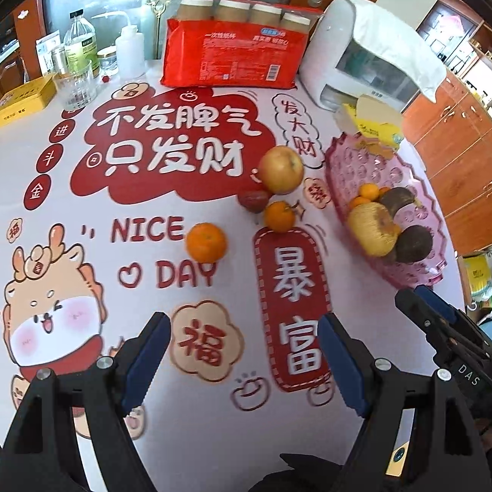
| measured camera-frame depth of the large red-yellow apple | 276 millimeters |
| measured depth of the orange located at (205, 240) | 244 millimeters |
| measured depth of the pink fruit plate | 342 millimeters |
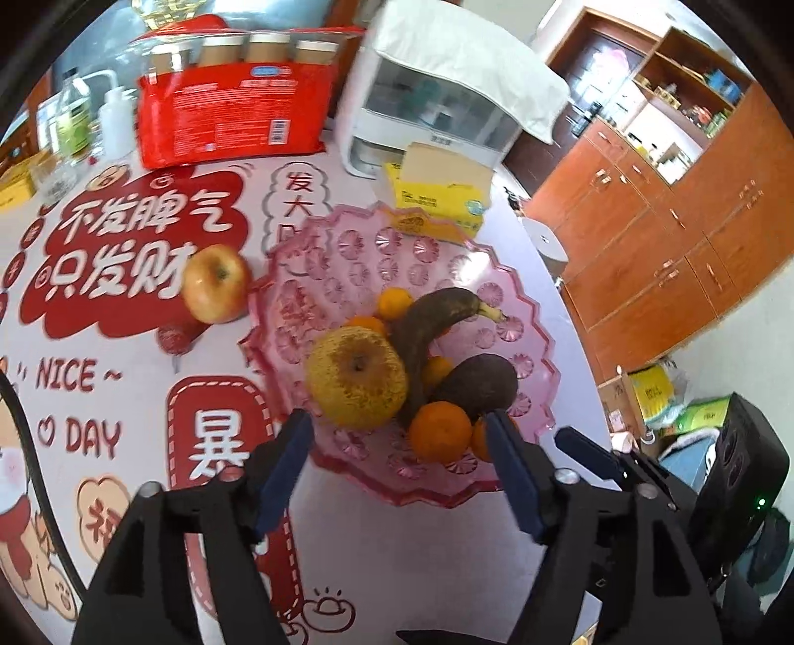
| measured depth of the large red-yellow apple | 208 millimeters |
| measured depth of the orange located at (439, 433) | 200 millimeters |
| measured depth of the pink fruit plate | 268 millimeters |
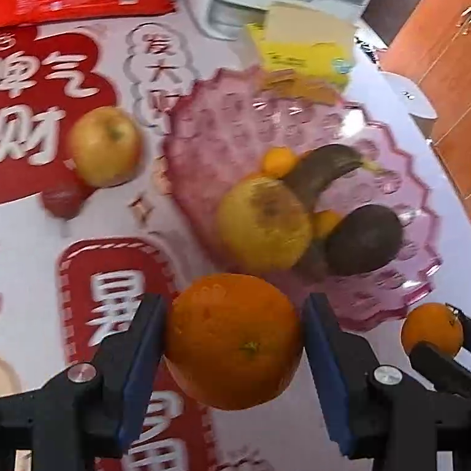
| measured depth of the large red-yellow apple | 282 millimeters |
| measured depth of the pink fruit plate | 358 millimeters |
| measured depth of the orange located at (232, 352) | 96 millimeters |
